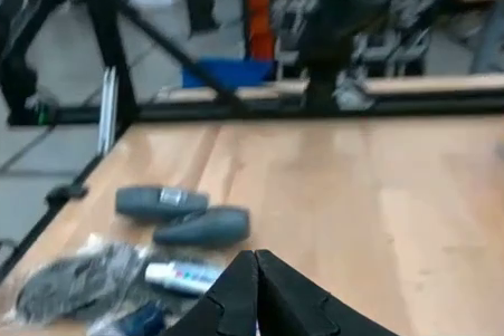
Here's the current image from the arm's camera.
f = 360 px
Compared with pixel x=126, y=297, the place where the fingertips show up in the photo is higher.
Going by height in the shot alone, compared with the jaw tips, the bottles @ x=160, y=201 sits higher.
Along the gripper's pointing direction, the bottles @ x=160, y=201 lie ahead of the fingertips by 315 millimetres.
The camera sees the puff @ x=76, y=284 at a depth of 361 millimetres.
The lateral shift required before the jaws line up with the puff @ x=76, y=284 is 151 millimetres to the left.
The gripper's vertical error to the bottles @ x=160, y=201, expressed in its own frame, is 96 millimetres down.
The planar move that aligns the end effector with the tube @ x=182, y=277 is 43 millimetres to the left and 131 millimetres down.
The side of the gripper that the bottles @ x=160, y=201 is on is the left.
